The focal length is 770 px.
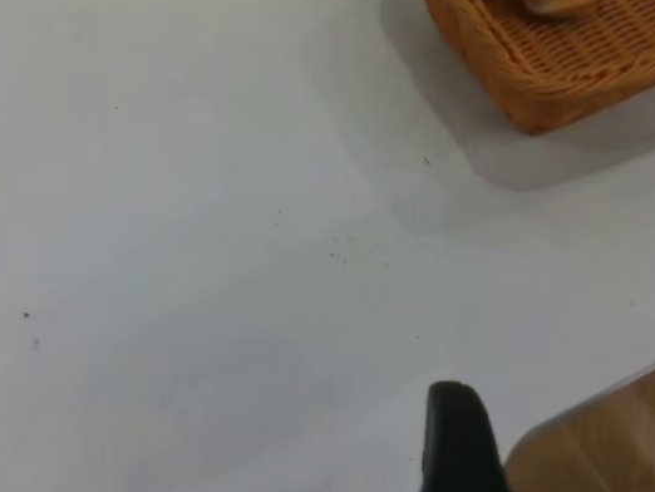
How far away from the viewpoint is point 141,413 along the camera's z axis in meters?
0.439

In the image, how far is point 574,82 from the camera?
1.330 feet

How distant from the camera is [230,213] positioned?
500 mm

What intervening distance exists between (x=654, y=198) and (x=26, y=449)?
40.3 cm

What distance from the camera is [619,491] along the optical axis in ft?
4.098

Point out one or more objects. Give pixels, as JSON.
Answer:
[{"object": "basket", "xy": [561, 72]}]

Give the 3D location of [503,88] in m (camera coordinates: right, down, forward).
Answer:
(0.106, -0.095, 0.469)

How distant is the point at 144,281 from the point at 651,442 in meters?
0.962

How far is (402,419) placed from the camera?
0.427 metres

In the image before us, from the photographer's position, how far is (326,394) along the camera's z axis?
436 mm

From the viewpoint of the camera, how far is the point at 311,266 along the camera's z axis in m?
0.477

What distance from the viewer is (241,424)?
0.432 meters

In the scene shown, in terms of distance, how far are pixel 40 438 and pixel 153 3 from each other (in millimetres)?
336

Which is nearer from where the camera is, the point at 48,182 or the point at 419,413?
the point at 419,413

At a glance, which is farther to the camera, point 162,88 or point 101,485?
point 162,88

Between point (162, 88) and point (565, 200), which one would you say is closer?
point (565, 200)

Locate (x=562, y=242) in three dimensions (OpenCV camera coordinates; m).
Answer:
(0.144, -0.002, 0.474)

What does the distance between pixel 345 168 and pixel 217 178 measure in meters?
0.086
